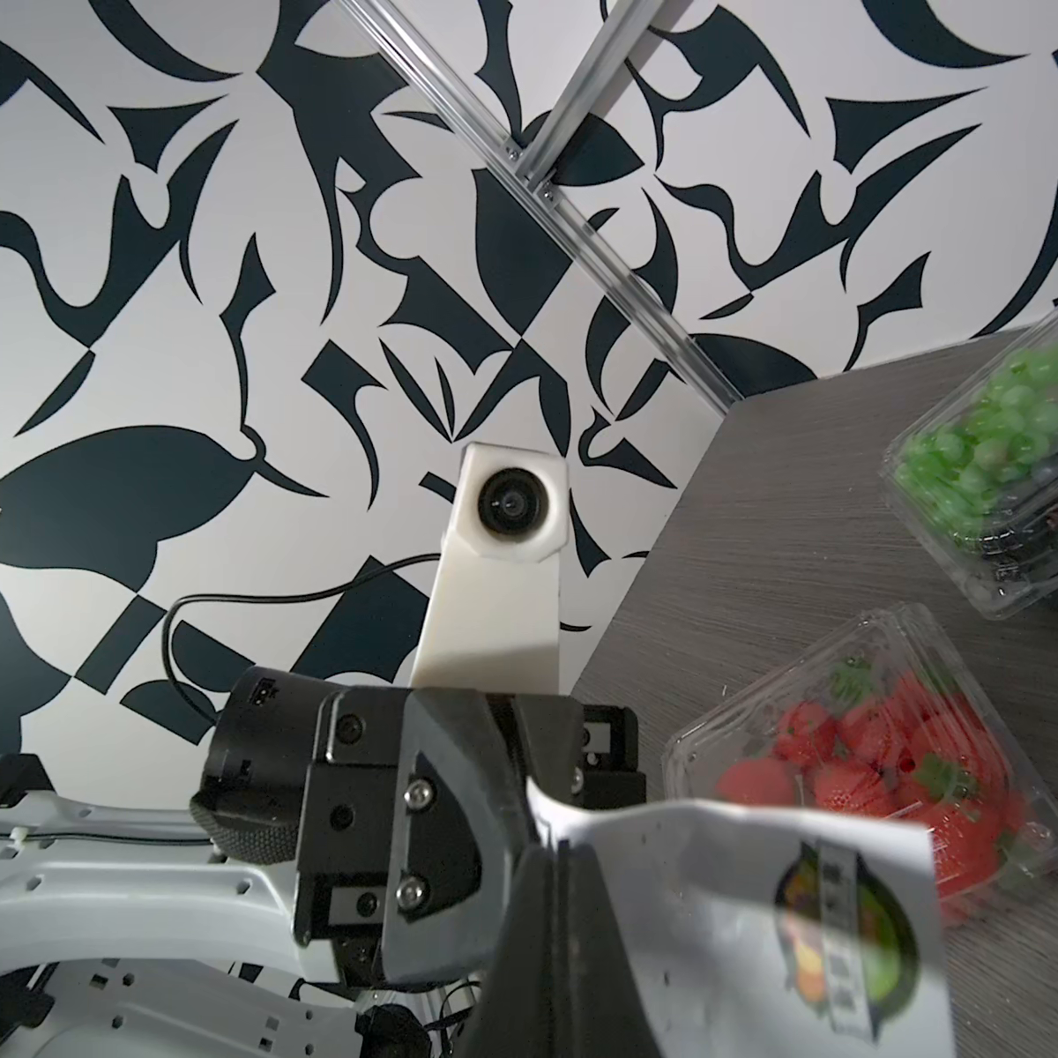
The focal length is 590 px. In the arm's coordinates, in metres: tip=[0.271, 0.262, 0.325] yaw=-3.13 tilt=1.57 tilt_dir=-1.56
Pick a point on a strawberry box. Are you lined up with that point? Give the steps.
Strawberry box: at (874, 733)
Going straight down, the gripper lands: below the image
Gap right in the image ≈ -0.001 m
Gap up in the image ≈ 0.197 m
Image right, in the arm's axes = (cos(yaw), sin(yaw)) = (cos(-3.13), sin(-3.13)) = (-1.000, -0.012)
Image up, in the arm's axes = (-sin(yaw), cos(yaw)) = (0.012, -1.000)
Move = gap right × image right + gap up × image up = -0.001 × (-1.000, -0.012) + 0.197 × (0.012, -1.000) = (0.003, -0.197) m
New position = tip + move = (0.271, 0.262) + (0.003, -0.197) = (0.274, 0.065) m
Length of the move = √(0.003² + (-0.197)²) = 0.197 m
Lined up (within 0.02 m)? 0.197 ≥ 0.02, so no
